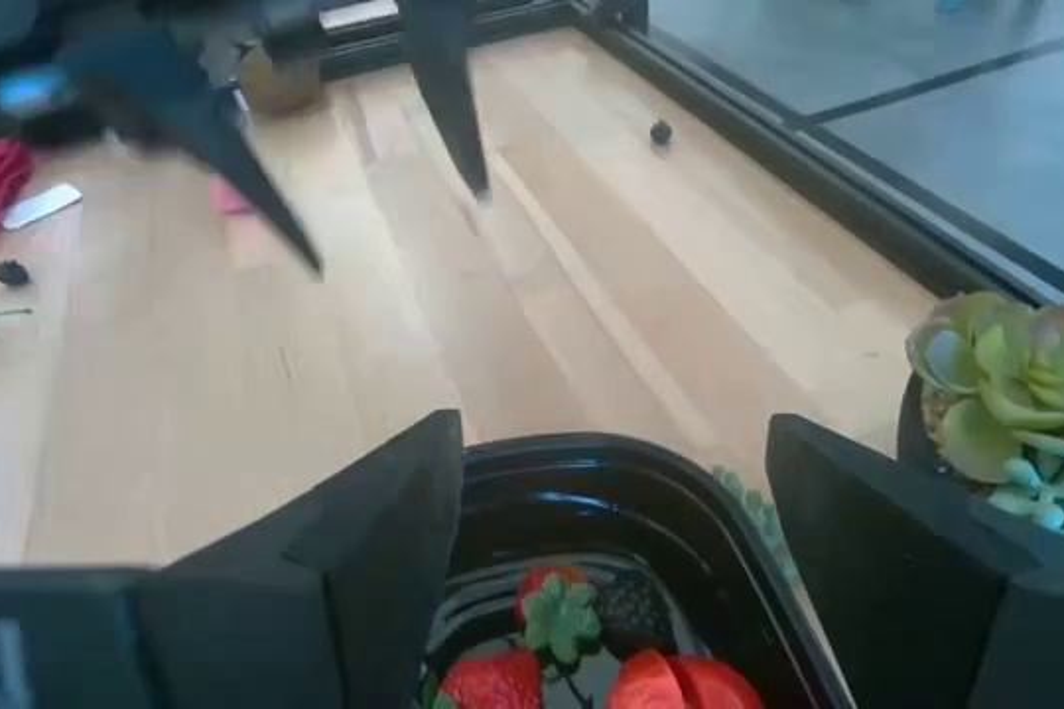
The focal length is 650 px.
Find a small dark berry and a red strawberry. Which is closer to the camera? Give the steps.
Small dark berry: pixel (663, 130), depth ~ 44.9 cm
Red strawberry: pixel (473, 678), depth ~ 19.3 cm
Compare the depths: 19.3 < 44.9
Answer: red strawberry
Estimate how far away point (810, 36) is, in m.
2.550
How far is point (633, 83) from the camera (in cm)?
52.4
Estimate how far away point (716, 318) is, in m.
0.328
